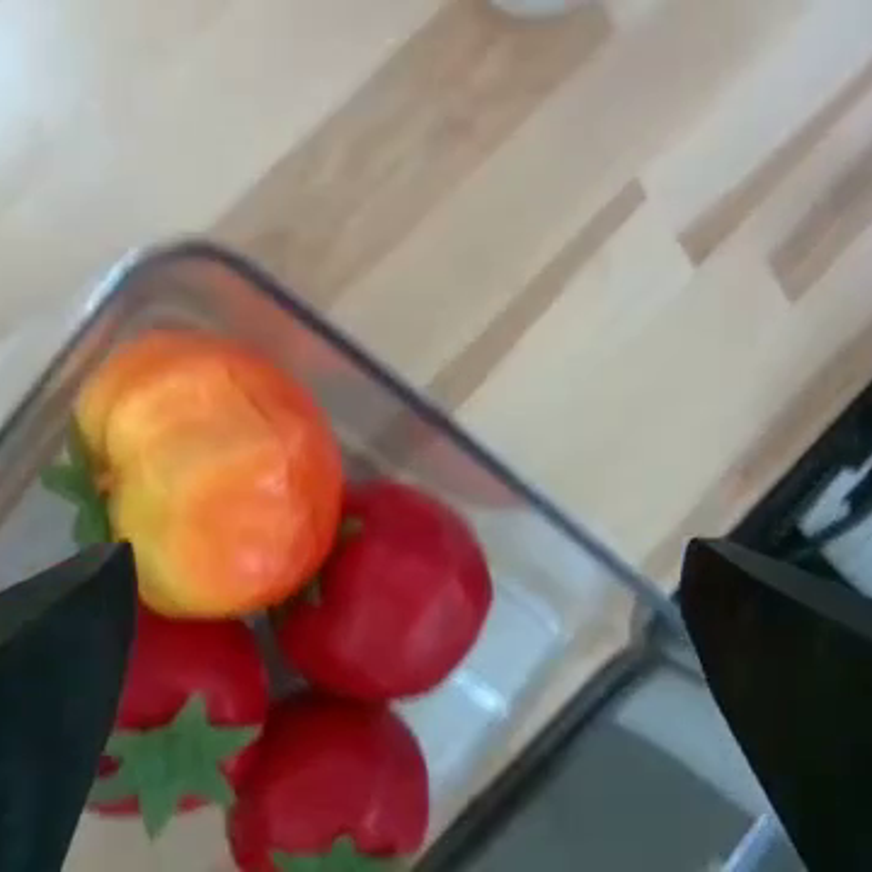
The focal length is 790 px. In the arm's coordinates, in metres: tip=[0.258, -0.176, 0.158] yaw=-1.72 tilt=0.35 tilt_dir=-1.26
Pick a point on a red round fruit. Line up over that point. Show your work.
Red round fruit: pixel (376, 633)
Going straight down, the gripper lands at: (275, 461)
Error right in the image ≈ 0.031 m
Error up in the image ≈ -0.054 m
Image right, in the arm's axes = (cos(yaw), sin(yaw)) = (cos(-1.72), sin(-1.72)) = (-0.149, -0.989)
Image up, in the arm's axes = (-sin(yaw), cos(yaw)) = (0.989, -0.149)
Move = error right × image right + error up × image up = 0.031 × (-0.149, -0.989) + (-0.054) × (0.989, -0.149) = (-0.058, -0.023) m
Target = tip + move = (0.258, -0.176) + (-0.058, -0.023) = (0.200, -0.199) m
Length of the move = √((-0.058)² + (-0.023)²) = 0.062 m
Lined up to begin with (within 0.02 m)? 0.062 ≥ 0.02, so no
